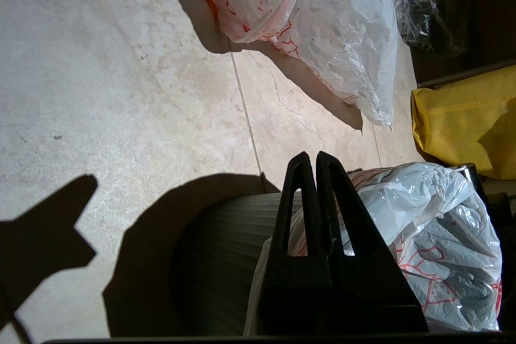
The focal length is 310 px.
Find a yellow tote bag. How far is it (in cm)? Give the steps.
Location: (503, 120)
Edges: (501, 69), (503, 178)
Span in pixels = sqrt((503 - 501)^2 + (178 - 69)^2) = 109 px
Actual span: about 22.0 cm
Distance = focal length * actual span / span in pixels = 310 * 22.0 / 109 = 62.6 cm
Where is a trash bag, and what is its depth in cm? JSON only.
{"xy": [337, 35], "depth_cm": 38.4}
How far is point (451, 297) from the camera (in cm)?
28.2
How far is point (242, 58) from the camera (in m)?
0.428
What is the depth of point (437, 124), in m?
0.659
